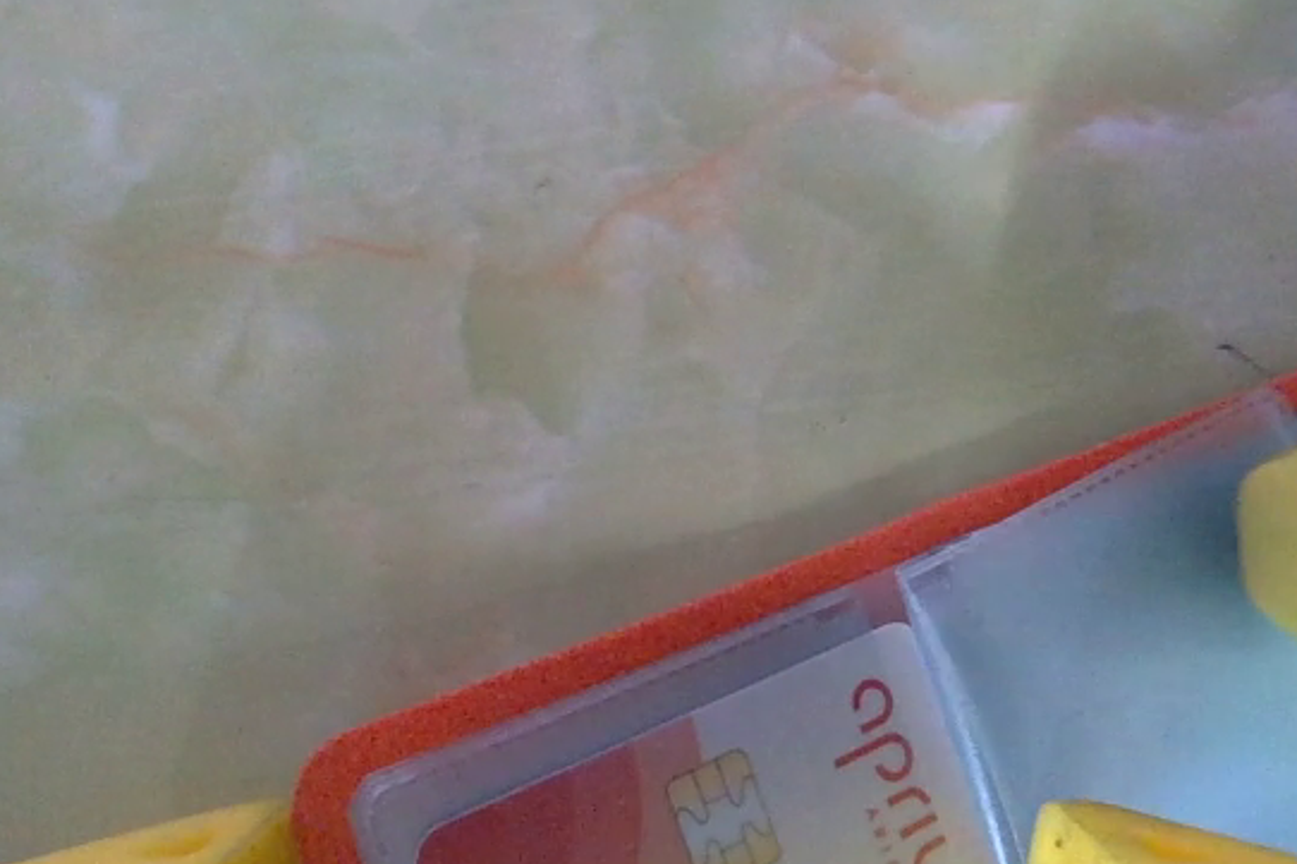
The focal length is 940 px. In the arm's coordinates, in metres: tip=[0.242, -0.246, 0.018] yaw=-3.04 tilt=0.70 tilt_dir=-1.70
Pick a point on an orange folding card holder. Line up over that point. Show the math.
Orange folding card holder: at (553, 678)
Where the gripper would land: (673, 791)
Error right in the image ≈ -0.012 m
Error up in the image ≈ 0.011 m
Image right, in the arm's axes = (cos(yaw), sin(yaw)) = (cos(-3.04), sin(-3.04)) = (-0.995, -0.101)
Image up, in the arm's axes = (-sin(yaw), cos(yaw)) = (0.101, -0.995)
Move = error right × image right + error up × image up = -0.012 × (-0.995, -0.101) + 0.011 × (0.101, -0.995) = (0.013, -0.010) m
New position = tip + move = (0.242, -0.246) + (0.013, -0.010) = (0.255, -0.256) m
Length of the move = √(0.013² + (-0.010)²) = 0.016 m
Lined up already (within 0.02 m)? 0.016 < 0.02, so yes
